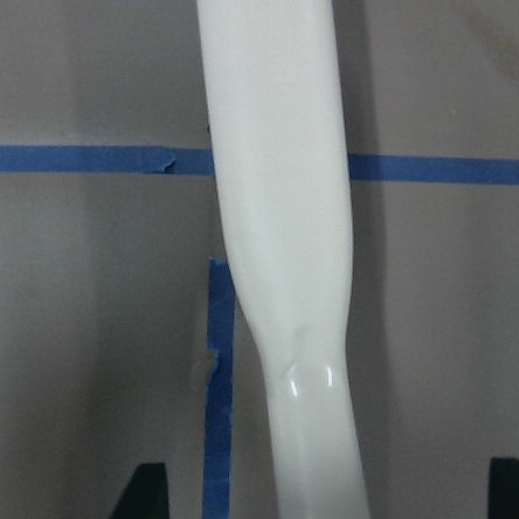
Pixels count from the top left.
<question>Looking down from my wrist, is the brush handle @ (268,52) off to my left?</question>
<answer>Yes</answer>
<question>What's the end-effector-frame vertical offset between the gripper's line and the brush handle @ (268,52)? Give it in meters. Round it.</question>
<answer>It's 0.12 m up.</answer>
